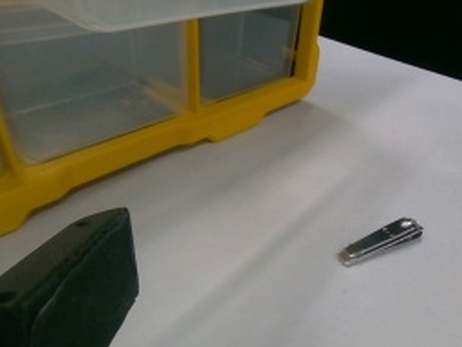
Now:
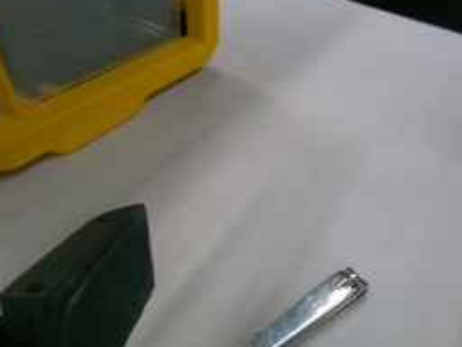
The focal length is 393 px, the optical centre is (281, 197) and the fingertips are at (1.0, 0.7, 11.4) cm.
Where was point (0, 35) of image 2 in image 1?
[202, 60]
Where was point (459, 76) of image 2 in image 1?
out of view
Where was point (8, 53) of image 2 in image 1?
[202, 72]
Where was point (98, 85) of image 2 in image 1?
[238, 101]
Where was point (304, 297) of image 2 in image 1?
[381, 228]
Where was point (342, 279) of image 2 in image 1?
[407, 222]
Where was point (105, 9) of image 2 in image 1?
[237, 57]
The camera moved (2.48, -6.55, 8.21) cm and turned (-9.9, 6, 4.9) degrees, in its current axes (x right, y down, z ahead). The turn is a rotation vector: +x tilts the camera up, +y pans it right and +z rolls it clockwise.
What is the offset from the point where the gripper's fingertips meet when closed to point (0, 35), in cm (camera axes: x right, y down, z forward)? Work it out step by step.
Match in image 1: (202, 60)
Lens distortion: small
With the camera's turn undone = (202, 60) rotated by (9.9, -6, -4.9) degrees = (134, -17)
Shift in x = 134 − 0 = 134 px
Pixels from centre = 134 − 281 = -147 px
Depth = (focal length × move right − pixels from centre × move ahead) ÷ shift = (393 × 2.48 − (-147) × 8.21) ÷ 134 = (974.64 − (-1206.87)) ÷ 134 = 2181.51 ÷ 134 = 16.3 cm
Right of the camera ≈ -11.8 cm
Down from the camera ≈ -6.8 cm
Offset = (right, down, depth) − fingertips = (-11.8, -6.8, 16.3) − (1.0, 0.7, 11.4) = (-12.8, -7.5, 4.9) cm
Between the fingers? no
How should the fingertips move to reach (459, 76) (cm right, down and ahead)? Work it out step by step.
Match in image 1: out of view, so can't triangulate
Depth ≈ 31.7 cm
Right of the camera = (x − centre x) × depth ÷ focal length = (459 − 281) × 31.7 ÷ 393 = 14.4 cm
Down from the camera = (y − centre y) × depth ÷ focal length = (76 − 197) × 31.7 ÷ 393 = -9.8 cm
Offset = (right, down, depth) − fingertips = (14.4, -9.8, 31.7) − (1.0, 0.7, 11.4) = (13.4, -10.5, 20.3) cm
Between the fingers? no
